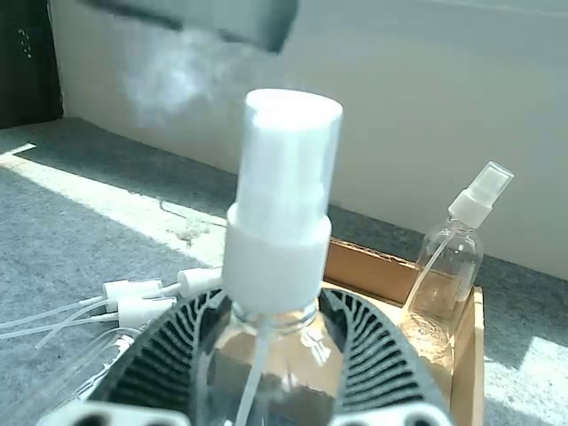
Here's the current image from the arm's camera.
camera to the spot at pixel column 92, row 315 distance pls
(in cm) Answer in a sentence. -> The z-distance from the camera to the spot at pixel column 92, row 315 is 29.6 cm.
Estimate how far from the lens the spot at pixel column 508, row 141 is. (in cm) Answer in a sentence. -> The distance from the camera to the spot at pixel column 508, row 141 is 39.5 cm.
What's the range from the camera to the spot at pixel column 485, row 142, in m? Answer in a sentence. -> The z-distance from the camera to the spot at pixel column 485, row 142 is 0.406 m.
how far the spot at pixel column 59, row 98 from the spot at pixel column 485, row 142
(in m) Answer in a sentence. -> Measured point to point, the spot at pixel column 59, row 98 and the spot at pixel column 485, row 142 are 0.672 m apart.
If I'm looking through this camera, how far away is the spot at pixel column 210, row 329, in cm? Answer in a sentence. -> Looking through the camera, the spot at pixel column 210, row 329 is about 10.4 cm away.
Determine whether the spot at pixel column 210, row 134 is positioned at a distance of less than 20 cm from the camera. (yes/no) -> No.
